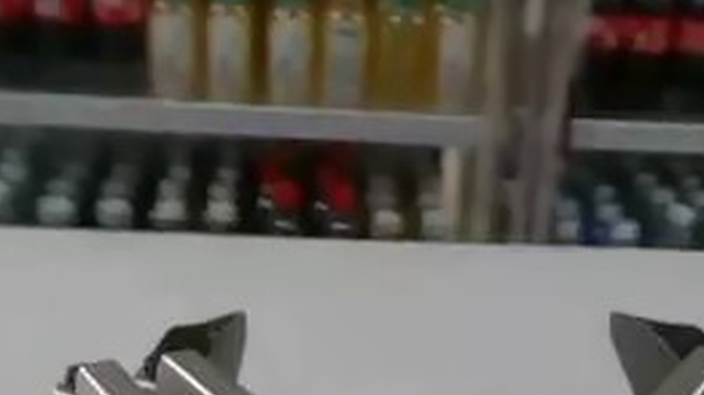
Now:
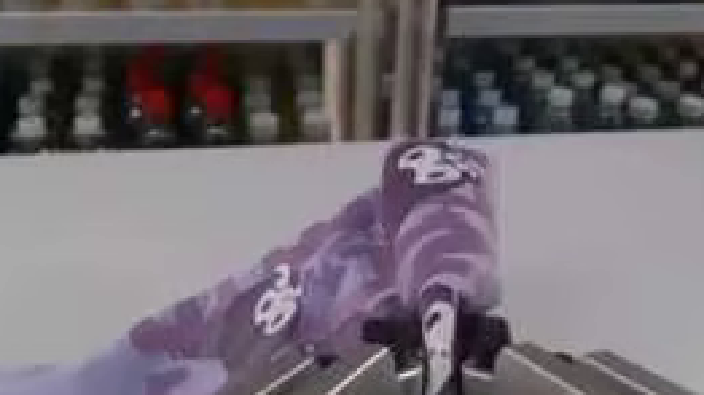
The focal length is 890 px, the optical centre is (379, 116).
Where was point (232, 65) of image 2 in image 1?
[359, 164]
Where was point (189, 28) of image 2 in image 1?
[321, 125]
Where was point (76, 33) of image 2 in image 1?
[218, 124]
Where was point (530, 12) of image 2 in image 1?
[654, 128]
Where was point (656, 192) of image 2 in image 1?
out of view
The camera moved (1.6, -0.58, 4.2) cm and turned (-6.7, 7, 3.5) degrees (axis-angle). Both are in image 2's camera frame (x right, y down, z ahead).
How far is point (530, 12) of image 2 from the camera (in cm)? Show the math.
In image 1: (654, 128)
Lens distortion: small
With the camera's turn undone = (654, 128) rotated by (6.7, -7, -3.5) degrees = (537, 12)
Parallax in x = 537 - 530 = 7 px, too small to triangulate
Depth by eye: about 116.6 cm
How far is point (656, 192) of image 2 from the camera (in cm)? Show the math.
In image 1: out of view, so can't triangulate
Depth by eye: about 56.4 cm
